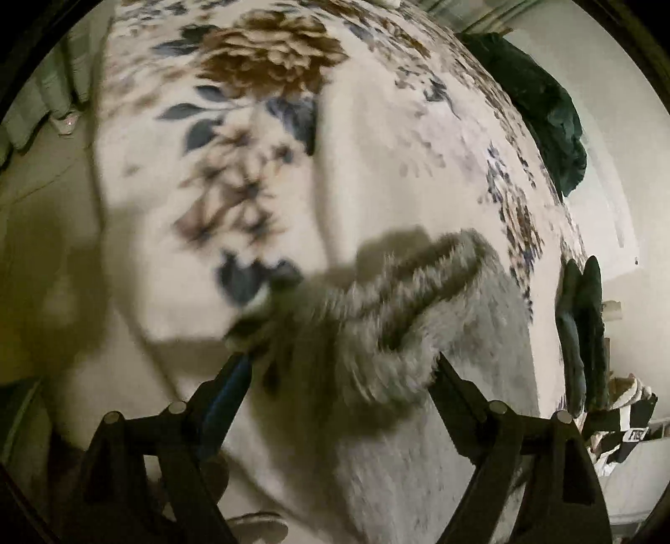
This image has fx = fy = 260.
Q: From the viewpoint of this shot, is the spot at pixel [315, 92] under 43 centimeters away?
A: yes
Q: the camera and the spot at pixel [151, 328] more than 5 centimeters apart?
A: yes
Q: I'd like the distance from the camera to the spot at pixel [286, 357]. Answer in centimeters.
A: 15.0
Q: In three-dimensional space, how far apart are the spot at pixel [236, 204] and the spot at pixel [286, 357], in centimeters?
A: 10.4
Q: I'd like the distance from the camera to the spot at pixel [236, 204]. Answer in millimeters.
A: 155
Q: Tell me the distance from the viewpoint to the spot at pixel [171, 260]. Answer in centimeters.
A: 13.1
